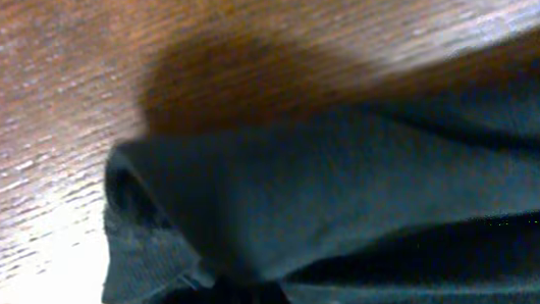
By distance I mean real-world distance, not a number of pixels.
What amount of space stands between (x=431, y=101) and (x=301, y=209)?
43 millimetres

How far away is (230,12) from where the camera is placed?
6.6 centimetres

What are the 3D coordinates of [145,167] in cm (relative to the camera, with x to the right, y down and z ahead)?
(-3.2, 0.4, 8.2)

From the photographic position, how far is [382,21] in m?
0.071

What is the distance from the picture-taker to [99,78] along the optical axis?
6.8 cm

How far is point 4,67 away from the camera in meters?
0.065

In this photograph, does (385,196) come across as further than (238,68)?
Yes

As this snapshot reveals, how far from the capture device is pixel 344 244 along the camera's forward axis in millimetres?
99

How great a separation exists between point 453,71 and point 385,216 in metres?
0.042

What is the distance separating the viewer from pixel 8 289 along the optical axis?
0.091 metres

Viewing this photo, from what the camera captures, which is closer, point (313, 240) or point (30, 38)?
point (30, 38)

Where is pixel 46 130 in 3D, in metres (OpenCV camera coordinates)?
(-0.051, -0.005, 0.072)

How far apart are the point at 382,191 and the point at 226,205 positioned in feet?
0.140

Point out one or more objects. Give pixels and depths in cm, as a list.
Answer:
- dark fabric (349, 185): 9.0 cm

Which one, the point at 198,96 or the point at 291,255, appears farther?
the point at 291,255

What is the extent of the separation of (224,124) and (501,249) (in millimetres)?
95

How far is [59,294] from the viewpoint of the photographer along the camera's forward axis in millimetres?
94

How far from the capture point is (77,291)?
95mm
